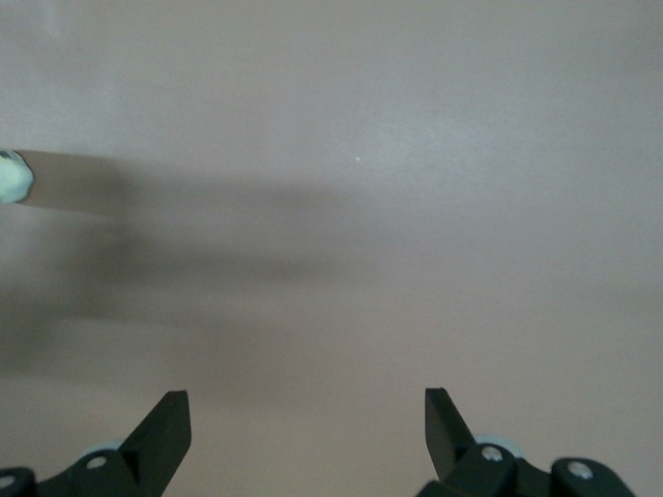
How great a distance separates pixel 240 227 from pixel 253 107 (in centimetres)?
15.6

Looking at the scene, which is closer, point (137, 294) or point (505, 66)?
point (505, 66)

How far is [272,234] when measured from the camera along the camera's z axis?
542 mm

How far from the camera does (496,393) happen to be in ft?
1.901

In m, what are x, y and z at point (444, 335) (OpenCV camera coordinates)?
(0.156, 0.121, 0.564)

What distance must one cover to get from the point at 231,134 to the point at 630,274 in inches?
22.17

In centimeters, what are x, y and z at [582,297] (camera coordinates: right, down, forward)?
(34.1, 6.5, 54.5)

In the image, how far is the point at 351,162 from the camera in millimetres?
519

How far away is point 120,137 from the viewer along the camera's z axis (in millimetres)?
521

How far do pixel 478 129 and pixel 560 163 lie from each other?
0.381 ft

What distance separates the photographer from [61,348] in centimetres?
58.8

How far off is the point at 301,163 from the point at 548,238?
0.341 meters

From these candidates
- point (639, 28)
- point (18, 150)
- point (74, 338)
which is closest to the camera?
point (639, 28)

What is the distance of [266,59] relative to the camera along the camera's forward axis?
49.5 cm

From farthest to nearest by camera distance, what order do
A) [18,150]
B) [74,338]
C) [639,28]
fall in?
[74,338] > [18,150] > [639,28]

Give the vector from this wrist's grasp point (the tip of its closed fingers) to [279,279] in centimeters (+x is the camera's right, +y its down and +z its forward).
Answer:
(-6.5, -2.0, 39.1)

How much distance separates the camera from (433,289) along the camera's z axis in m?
0.550

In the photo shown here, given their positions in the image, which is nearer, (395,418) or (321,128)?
(321,128)

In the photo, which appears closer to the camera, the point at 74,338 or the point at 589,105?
the point at 589,105

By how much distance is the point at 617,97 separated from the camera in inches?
19.36

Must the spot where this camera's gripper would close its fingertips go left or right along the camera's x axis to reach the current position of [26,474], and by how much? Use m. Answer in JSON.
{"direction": "left", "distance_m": 0.065}

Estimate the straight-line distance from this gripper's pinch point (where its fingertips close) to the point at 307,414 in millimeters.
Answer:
473

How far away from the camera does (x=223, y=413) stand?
1.974 ft

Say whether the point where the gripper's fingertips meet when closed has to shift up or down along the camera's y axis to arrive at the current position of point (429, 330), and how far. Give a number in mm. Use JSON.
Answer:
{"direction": "down", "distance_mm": 54}

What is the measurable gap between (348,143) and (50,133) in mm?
393

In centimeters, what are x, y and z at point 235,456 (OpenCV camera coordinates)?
(-15.2, 31.9, 61.7)

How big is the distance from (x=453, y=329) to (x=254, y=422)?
1.072 feet
